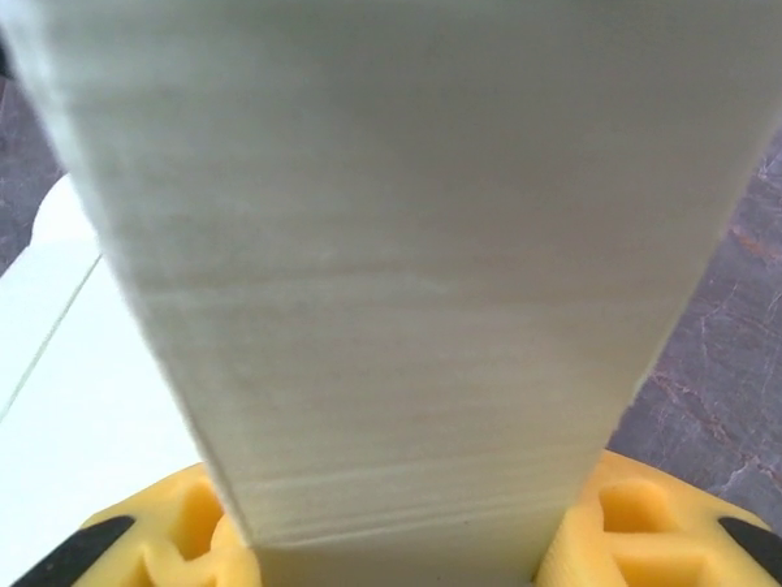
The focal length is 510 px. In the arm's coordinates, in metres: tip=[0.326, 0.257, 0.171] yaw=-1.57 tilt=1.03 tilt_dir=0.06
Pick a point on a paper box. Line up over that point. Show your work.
Paper box: at (417, 262)
Where the gripper would land: (423, 461)
Error right in the image ≈ 0.005 m
Error up in the image ≈ 0.004 m
Image right, in the arm's axes = (cos(yaw), sin(yaw)) = (cos(-1.57), sin(-1.57)) = (0.001, -1.000)
Image up, in the arm's axes = (-sin(yaw), cos(yaw)) = (1.000, 0.001)
Move = error right × image right + error up × image up = 0.005 × (0.001, -1.000) + 0.004 × (1.000, 0.001) = (0.004, -0.005) m
New position = tip + move = (0.326, 0.257) + (0.004, -0.005) = (0.330, 0.252) m
Length of the move = √(0.004² + (-0.005)²) = 0.006 m
Already lined up (within 0.02 m)? 0.006 < 0.02, so yes
